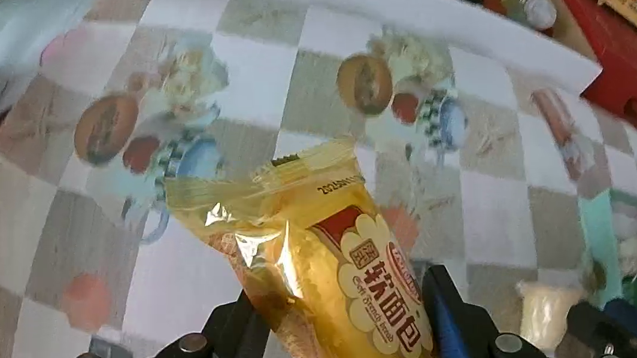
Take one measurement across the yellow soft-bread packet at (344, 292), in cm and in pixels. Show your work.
Actual size ≈ 4.1 cm
Edge pixels: (281, 342), (401, 250)
Size in the image = √((401 - 281)² + (342 - 250)²) = 151 px
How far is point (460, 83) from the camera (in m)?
0.273
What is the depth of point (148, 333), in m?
0.146
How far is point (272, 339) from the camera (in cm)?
16.2
